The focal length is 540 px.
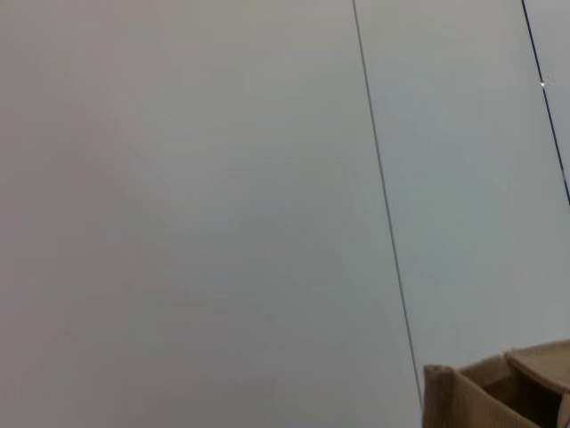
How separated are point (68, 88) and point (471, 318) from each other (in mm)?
512

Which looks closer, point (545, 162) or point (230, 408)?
point (230, 408)

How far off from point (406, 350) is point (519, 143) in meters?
0.409

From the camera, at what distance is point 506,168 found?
0.781 meters

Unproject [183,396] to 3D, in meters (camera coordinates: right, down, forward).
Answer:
(-0.075, 0.142, 0.430)

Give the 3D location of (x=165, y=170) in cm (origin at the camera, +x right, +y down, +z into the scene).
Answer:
(-9.4, -3.8, 44.7)

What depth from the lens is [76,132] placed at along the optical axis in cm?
41.6

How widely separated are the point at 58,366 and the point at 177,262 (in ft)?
0.378

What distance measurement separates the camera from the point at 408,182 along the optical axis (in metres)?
0.639

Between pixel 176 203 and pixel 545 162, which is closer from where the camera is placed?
pixel 176 203

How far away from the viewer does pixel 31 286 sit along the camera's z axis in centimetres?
38.6

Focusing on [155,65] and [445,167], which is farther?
[445,167]

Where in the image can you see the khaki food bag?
(481, 396)

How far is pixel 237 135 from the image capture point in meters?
0.491

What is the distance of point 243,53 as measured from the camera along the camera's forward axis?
0.511 metres

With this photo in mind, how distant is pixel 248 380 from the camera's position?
1.518 ft

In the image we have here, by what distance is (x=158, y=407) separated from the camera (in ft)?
1.373

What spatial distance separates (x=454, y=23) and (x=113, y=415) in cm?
66.7
